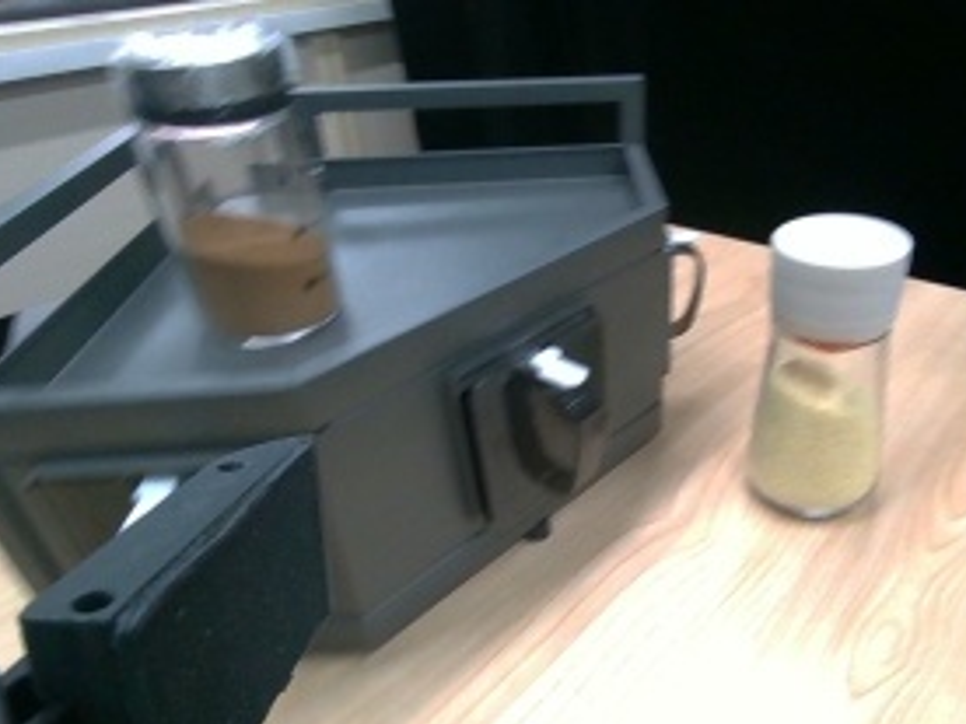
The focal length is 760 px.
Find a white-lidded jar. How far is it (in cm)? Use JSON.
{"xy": [838, 253], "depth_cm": 35.0}
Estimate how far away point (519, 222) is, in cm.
43.5
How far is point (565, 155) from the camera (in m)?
0.48
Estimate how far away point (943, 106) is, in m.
0.83
